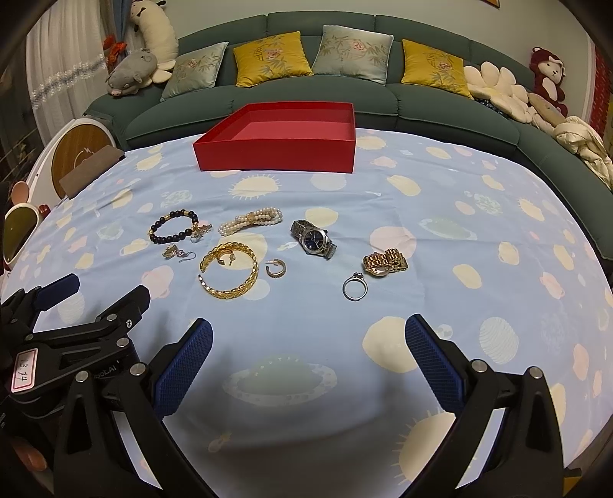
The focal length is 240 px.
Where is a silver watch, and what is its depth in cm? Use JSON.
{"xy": [314, 238], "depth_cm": 21.5}
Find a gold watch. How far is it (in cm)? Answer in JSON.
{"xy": [385, 262], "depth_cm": 19.3}
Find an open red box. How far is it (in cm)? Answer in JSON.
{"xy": [276, 153], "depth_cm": 30.3}
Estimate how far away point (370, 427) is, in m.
0.113
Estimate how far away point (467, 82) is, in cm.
88.2
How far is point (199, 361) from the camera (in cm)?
9.2
